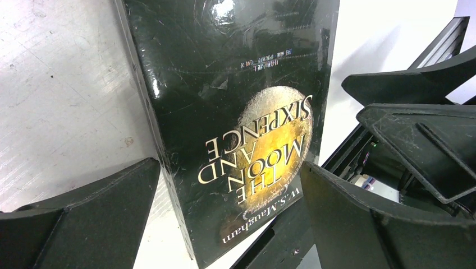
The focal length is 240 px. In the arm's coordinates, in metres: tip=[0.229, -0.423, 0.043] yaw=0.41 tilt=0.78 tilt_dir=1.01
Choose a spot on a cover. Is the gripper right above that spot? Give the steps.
Cover: pixel (247, 112)
Spot straight below the gripper: (218, 158)
Gap right in the picture ≈ 0.021 m
Gap up in the picture ≈ 0.027 m
Picture right, in the arm's axes = (cos(yaw), sin(yaw)) = (cos(0.41), sin(0.41)) = (0.917, 0.399)
Picture up, in the arm's axes = (-sin(yaw), cos(yaw)) = (-0.399, 0.917)
Move = gap right × picture right + gap up × picture up = 0.021 × (0.917, 0.399) + 0.027 × (-0.399, 0.917) = (0.008, 0.033) m
Goal = tip + move = (0.229, -0.423) + (0.008, 0.033) = (0.237, -0.390) m
Length of the move = √(0.008² + 0.033²) = 0.034 m
Lined up (within 0.02 m)? 0.034 ≥ 0.02, so no
